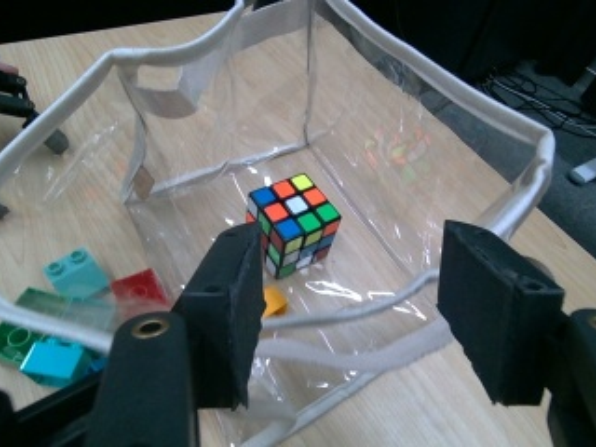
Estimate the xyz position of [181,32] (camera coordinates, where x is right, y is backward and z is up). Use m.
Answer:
(-0.156, -0.550, 0.257)

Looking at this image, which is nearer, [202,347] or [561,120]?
[202,347]

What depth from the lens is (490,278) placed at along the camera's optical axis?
76 millimetres

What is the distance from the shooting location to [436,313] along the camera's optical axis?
1.137 feet

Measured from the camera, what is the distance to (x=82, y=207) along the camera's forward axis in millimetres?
368

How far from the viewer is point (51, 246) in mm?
341

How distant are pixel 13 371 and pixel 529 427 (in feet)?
1.23

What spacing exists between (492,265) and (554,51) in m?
2.16

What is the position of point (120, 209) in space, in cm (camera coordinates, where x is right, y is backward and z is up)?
(-16.0, -37.3, 1.3)

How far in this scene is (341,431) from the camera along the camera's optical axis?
0.931 feet

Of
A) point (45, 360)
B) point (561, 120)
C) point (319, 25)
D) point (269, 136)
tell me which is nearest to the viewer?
point (45, 360)

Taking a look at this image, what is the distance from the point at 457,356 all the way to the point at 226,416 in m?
0.19

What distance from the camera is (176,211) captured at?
37.7 cm

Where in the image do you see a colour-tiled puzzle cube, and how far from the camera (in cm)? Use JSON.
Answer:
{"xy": [293, 224], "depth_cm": 31.3}

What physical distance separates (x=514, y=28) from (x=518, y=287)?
1799 mm

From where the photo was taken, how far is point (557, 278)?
1.273 ft

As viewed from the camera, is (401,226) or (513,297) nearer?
(513,297)

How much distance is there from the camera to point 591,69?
1752 millimetres
